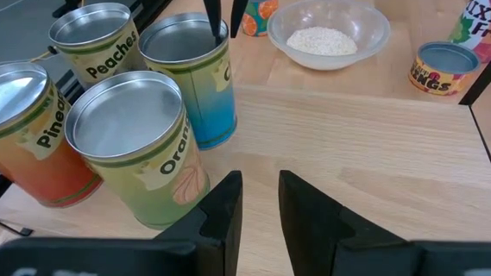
Operator: Is the Orange can at (141, 150) right or left of the gripper's fingertips from this viewpoint?
Robot: Left.
Operator: To place the blue-labelled can at (200, 86) at the Pineapple can at (6, 138), which direction across the image would it travel, left or right?
Robot: Left.
Operator: The gripper should steer clear of the blue-labelled can at (200, 86). Does that mean moving down or up in the image?
Robot: Down.
Operator: with the blue-labelled can at (200, 86) as reference, is the Pineapple can at (6, 138) up or down in the image
Robot: Down.
Operator: In the image, does the blue-labelled can at (200, 86) appear up or down from the Orange can at (141, 150)?
Robot: Up.
Operator: To get the Orange can at (141, 150) over to the blue-labelled can at (200, 86), would it have to move closer to the camera or farther from the camera?
Robot: Farther.
